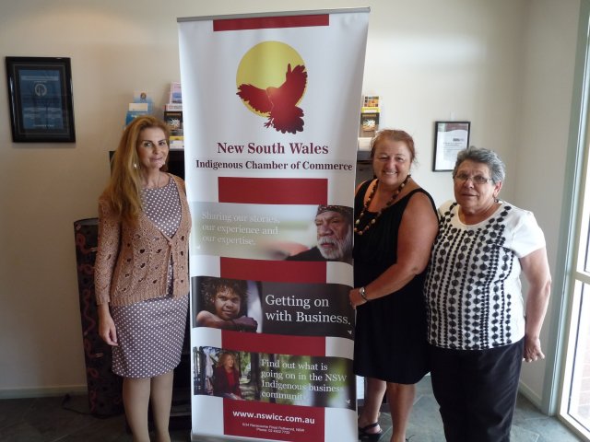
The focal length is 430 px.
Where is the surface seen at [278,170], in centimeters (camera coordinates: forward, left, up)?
(177, 7, 21)

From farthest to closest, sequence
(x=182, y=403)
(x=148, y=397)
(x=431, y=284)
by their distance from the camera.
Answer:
(x=182, y=403) → (x=148, y=397) → (x=431, y=284)

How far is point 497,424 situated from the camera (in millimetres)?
1552

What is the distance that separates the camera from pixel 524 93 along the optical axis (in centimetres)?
250

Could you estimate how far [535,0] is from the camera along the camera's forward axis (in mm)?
2389

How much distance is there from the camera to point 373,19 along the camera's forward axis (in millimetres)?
2396

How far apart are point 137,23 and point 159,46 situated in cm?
16

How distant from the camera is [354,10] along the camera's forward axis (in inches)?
64.1

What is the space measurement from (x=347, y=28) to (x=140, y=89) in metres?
1.29

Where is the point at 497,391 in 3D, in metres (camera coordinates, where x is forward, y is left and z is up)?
(1.53, -0.73, -0.61)

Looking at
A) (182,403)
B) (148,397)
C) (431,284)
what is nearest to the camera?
(431,284)

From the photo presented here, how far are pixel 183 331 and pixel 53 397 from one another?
1.31m

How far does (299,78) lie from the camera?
1.69 meters

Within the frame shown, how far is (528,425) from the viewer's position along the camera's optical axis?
2.27 meters

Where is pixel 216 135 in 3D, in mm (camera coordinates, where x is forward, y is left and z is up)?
(1804, 333, 360)

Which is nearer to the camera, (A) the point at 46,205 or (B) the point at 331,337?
(B) the point at 331,337

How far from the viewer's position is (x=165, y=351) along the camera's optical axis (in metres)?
1.83

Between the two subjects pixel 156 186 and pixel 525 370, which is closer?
pixel 156 186

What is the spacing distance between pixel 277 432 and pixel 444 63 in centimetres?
217

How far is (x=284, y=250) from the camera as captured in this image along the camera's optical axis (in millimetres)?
1815

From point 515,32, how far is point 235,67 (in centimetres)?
175

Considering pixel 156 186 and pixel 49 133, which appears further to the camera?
pixel 49 133

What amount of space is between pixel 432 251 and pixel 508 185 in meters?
1.33
